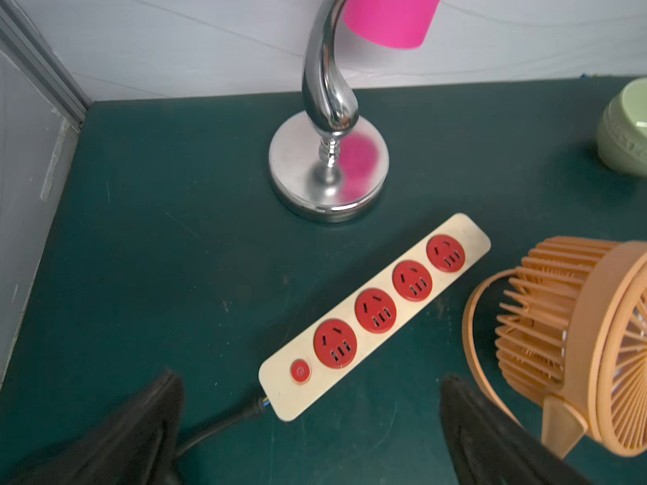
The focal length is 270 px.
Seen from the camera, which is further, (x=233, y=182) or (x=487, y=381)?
(x=233, y=182)

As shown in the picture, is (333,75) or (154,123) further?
(154,123)

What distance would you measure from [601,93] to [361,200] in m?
0.41

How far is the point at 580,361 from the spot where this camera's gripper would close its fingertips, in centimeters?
16.7

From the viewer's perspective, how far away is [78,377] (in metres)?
0.23

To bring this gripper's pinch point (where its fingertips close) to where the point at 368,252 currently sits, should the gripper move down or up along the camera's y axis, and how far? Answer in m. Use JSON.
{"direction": "up", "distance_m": 0.039}

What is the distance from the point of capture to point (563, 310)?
178 mm

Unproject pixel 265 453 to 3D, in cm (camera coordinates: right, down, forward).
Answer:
(-4.8, 15.9, 22.2)

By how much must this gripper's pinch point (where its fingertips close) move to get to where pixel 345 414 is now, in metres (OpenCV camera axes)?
(0.022, 0.089, 0.139)

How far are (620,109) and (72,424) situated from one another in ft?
1.99

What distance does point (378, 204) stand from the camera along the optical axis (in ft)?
1.04

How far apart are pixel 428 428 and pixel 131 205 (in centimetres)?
36.3

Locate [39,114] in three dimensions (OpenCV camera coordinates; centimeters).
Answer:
(-35.8, -15.1, 32.2)

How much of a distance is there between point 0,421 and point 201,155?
289mm

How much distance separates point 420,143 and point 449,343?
0.748 feet

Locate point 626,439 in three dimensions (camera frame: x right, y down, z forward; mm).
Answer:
(186, 113, 179)

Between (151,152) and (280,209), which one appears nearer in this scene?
(280,209)

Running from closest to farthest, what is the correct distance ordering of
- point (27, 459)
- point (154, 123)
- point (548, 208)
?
point (27, 459)
point (548, 208)
point (154, 123)

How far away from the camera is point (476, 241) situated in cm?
27.4

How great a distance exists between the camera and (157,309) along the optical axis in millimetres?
259

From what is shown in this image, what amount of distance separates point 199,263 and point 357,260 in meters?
0.17

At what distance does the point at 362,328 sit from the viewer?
0.770ft

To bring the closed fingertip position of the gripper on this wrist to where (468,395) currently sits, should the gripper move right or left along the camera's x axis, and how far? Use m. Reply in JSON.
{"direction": "right", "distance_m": 0.046}

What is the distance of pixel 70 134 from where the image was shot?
1.131 feet

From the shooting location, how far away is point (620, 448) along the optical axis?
0.575 feet

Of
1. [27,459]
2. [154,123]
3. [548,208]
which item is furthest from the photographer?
[154,123]

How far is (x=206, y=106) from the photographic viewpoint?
363 mm
